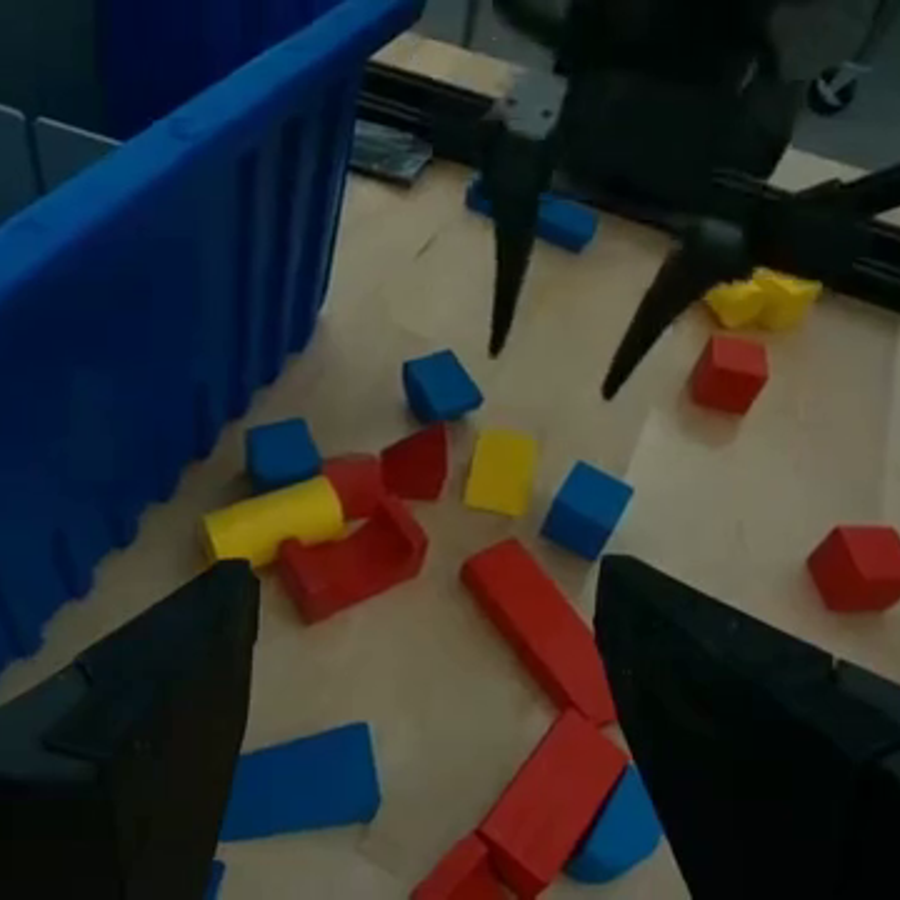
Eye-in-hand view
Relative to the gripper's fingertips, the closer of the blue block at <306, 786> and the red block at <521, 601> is the blue block.
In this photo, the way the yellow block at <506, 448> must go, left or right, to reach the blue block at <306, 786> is left.
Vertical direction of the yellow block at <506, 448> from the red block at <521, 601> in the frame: up
